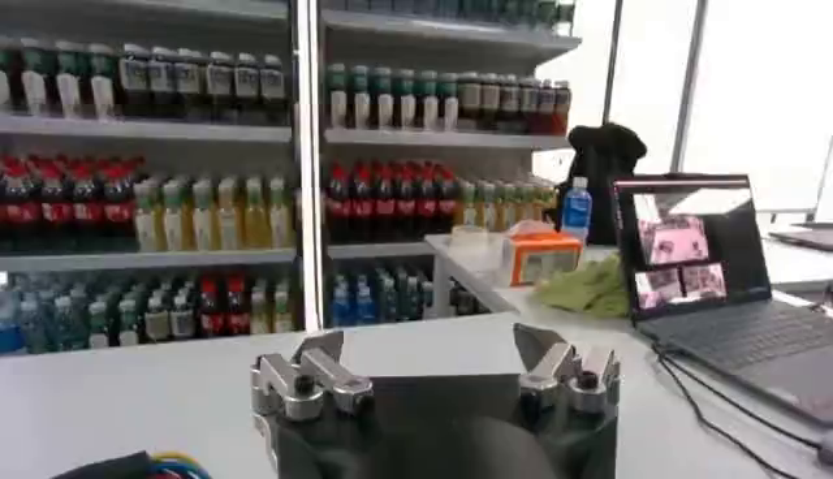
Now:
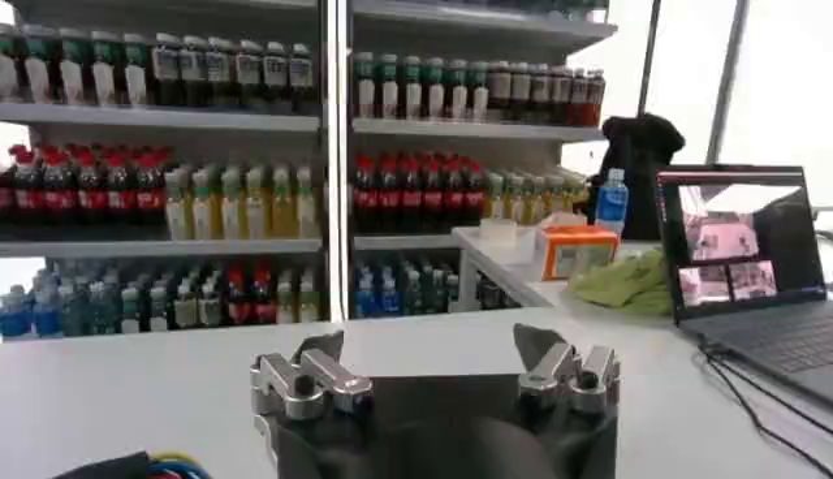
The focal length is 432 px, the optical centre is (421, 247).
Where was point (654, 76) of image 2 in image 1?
[617, 85]
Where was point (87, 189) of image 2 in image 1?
[52, 201]
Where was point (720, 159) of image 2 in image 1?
[683, 165]
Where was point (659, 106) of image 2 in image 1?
[622, 115]
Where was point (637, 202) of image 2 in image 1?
[600, 209]
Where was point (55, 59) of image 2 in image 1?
[16, 69]
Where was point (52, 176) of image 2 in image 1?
[14, 188]
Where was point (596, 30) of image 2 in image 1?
[562, 43]
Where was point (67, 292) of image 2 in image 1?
[30, 307]
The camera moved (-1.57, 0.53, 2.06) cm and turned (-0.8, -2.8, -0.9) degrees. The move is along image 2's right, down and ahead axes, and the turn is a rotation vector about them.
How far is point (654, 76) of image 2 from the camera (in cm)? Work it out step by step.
Match in image 1: (617, 85)
Lens distortion: small
With the camera's turn undone = (617, 85) rotated by (0.8, 2.8, 0.9) degrees = (647, 77)
Shift in x = 647 - 654 = -7 px, too small to triangulate
Estimated depth: about 208.5 cm
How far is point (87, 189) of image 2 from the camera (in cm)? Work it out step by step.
Match in image 1: (52, 201)
Lens distortion: small
With the camera's turn undone = (52, 201) rotated by (0.8, 2.8, 0.9) degrees = (87, 191)
Shift in y = 191 - 189 = 2 px, too small to triangulate
Estimated depth: about 115.8 cm
